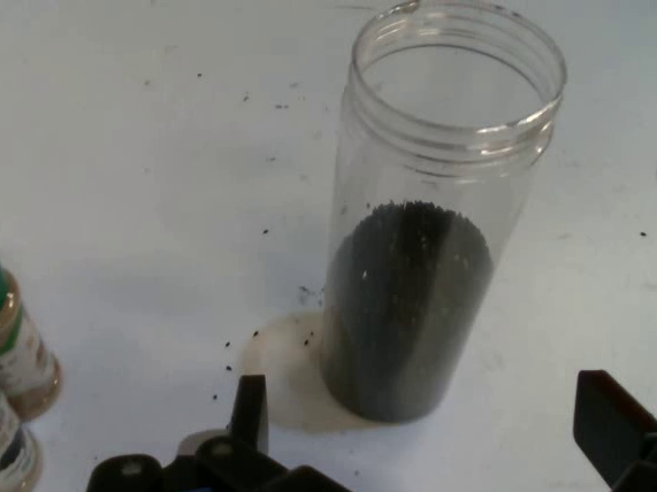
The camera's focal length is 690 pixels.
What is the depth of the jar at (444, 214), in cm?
23.3
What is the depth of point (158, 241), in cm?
40.3
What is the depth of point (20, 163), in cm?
43.9
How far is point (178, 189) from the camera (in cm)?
42.8
